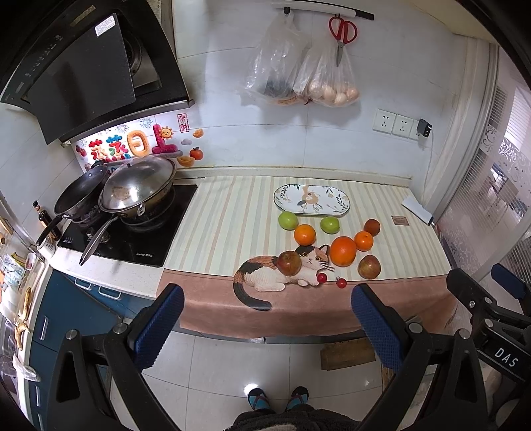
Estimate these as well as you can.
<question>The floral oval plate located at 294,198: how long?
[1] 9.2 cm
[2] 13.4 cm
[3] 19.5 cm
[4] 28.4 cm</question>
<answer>[4]</answer>
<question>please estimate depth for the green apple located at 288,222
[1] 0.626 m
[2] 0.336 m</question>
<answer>[1]</answer>
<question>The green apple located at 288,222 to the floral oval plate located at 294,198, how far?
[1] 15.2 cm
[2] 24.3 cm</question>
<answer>[1]</answer>
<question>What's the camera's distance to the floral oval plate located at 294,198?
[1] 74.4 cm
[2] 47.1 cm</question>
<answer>[1]</answer>
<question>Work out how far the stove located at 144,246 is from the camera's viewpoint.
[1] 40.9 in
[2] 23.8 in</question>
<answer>[2]</answer>
